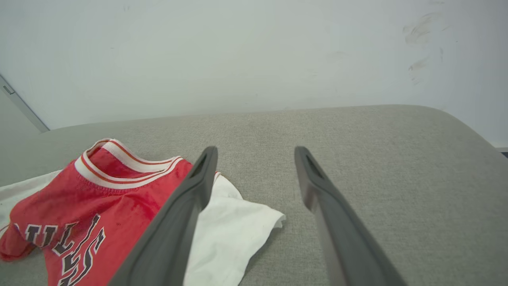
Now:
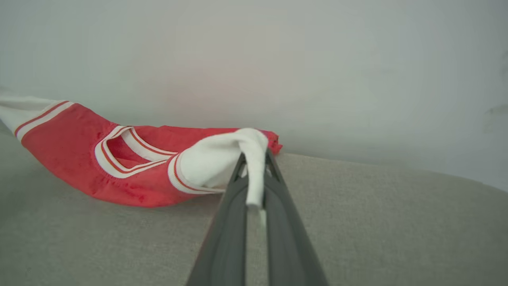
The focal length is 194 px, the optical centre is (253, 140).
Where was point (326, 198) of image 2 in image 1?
[330, 114]
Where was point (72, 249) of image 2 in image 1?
[176, 151]
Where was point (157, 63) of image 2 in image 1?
[203, 60]
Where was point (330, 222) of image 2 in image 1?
[334, 122]
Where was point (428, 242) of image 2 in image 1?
[398, 124]
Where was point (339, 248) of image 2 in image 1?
[342, 130]
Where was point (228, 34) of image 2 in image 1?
[253, 33]
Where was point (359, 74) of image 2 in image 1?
[342, 49]
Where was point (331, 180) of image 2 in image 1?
[332, 108]
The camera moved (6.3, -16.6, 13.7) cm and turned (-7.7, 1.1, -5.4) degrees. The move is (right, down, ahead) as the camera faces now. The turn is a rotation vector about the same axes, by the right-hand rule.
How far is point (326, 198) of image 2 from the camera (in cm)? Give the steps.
Same point in image 1: (330, 114)
Lens distortion: small
Without the rotation = (330, 114) rotated by (7.7, -1.1, 5.4) degrees = (331, 95)
Shift in y = 95 - 198 = -103 px
Pixels from centre = 95 - 140 = -45 px
Depth = (focal length * move down - pixels from centre * move ahead) / shift = (194 * (-16.6) - (-45) * 13.7) / (-103) = (-3220.4 - (-616.5)) / (-103) = -2603.9 / (-103) = 25.3 cm
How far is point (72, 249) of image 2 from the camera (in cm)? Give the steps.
Same point in image 1: (176, 151)
Lens distortion: too large to triangulate
Estimated depth: about 20.9 cm
